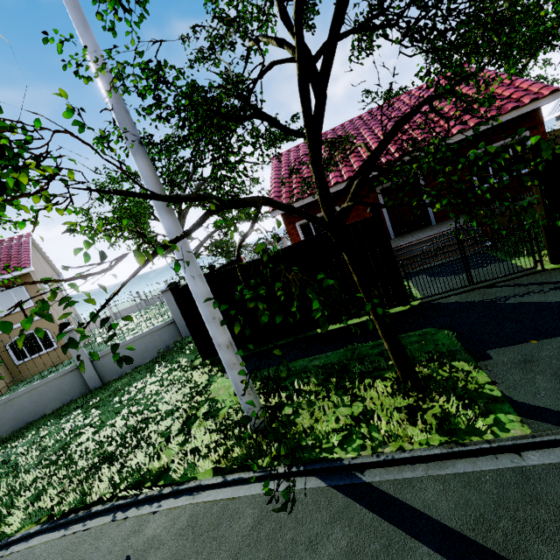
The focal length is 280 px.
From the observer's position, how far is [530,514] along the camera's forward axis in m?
2.43

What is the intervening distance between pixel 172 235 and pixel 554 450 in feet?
16.7

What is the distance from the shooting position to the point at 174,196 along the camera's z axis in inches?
87.7

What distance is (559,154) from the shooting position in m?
5.59

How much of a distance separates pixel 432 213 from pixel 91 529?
1311 cm

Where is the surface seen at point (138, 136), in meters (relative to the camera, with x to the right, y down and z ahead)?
(-1.97, -2.01, 3.91)

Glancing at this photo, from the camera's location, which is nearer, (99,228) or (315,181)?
(99,228)

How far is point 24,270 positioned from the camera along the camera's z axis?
1703 centimetres

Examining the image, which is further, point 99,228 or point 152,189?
point 152,189

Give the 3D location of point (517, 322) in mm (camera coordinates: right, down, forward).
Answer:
(4093, 731, 4824)

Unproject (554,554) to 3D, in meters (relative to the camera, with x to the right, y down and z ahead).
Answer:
(2.10, 2.10, 2.15)

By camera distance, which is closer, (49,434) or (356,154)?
(49,434)

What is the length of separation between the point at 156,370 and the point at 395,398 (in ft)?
28.1

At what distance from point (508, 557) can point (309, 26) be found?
272 inches

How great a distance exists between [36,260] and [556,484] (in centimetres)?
2786

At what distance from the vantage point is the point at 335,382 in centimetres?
520

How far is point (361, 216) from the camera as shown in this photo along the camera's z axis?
11914mm

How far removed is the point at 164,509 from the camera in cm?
401

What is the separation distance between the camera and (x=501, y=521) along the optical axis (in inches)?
96.7

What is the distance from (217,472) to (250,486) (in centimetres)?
74

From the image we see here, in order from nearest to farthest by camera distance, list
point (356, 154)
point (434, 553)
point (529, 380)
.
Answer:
1. point (434, 553)
2. point (529, 380)
3. point (356, 154)

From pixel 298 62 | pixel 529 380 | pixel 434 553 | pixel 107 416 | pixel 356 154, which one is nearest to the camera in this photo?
pixel 434 553

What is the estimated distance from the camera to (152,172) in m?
3.96
